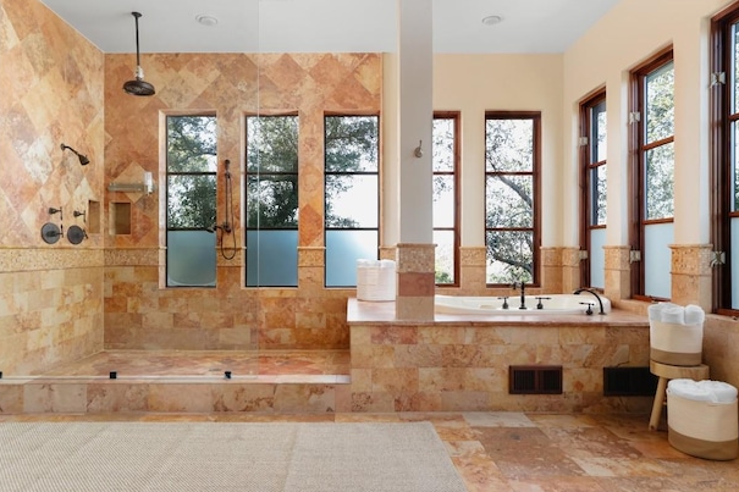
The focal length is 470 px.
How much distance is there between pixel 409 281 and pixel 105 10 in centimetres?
329

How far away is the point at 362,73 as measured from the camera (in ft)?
15.3

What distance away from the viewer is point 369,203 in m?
4.76

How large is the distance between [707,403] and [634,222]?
1.73m

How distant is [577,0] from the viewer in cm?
380

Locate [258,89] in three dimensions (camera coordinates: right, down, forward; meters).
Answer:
(-1.06, -1.49, 4.46)

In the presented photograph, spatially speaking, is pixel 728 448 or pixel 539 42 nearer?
pixel 728 448

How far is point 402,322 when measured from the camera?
3130mm

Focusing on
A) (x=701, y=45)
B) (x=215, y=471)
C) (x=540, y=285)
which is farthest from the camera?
(x=540, y=285)

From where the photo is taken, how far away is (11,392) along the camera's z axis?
3.12 metres

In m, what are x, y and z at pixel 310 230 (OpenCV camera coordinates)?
(-0.58, -0.16, 4.64)

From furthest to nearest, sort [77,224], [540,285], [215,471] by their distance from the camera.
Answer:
[540,285]
[77,224]
[215,471]

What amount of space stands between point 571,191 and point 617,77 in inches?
45.3

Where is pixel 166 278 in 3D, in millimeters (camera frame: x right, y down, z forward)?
(-1813, 296, 4152)

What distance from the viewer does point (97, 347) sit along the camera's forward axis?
3.93m

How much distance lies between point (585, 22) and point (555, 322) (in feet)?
9.08

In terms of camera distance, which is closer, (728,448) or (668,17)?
(728,448)

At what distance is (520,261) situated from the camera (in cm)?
485

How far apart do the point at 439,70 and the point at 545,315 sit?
2702 mm

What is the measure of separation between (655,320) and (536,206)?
2174 millimetres

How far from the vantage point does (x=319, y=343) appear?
14.9ft

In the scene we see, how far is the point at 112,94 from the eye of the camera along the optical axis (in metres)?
4.14

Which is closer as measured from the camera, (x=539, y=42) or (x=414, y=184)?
(x=414, y=184)
